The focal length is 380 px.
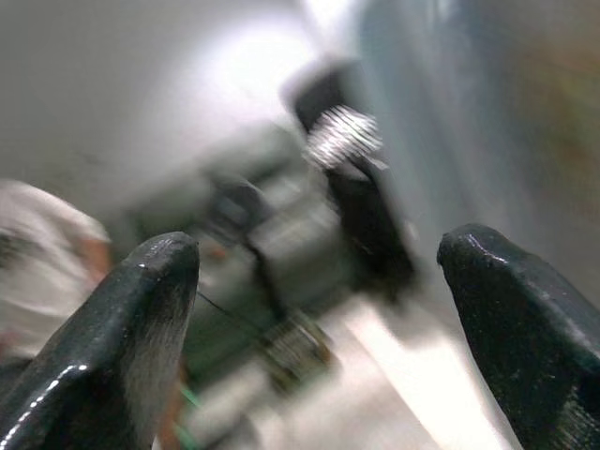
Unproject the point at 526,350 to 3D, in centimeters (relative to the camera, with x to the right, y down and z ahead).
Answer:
(4.1, 2.3, 6.8)

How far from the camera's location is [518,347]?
70 mm

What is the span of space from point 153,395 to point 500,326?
70 mm

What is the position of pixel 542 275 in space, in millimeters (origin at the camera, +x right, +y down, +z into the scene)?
(45, 10, 69)

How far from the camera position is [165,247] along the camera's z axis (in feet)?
0.275

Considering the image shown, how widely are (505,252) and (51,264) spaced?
3.656 feet

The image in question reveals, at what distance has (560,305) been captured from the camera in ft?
0.206

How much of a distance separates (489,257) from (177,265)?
0.221ft

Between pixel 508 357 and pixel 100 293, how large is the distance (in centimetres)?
7.8

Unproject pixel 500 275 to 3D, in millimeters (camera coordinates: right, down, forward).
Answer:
(40, 11, 75)

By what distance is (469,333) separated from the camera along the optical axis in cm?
8.8

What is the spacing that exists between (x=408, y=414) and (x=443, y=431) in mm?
90

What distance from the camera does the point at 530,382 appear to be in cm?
6.8

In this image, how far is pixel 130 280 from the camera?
0.230ft

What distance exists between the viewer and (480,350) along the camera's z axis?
83 mm

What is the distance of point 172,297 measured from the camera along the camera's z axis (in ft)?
0.268

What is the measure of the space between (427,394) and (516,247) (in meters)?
1.029

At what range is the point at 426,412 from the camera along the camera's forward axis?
36.66 inches
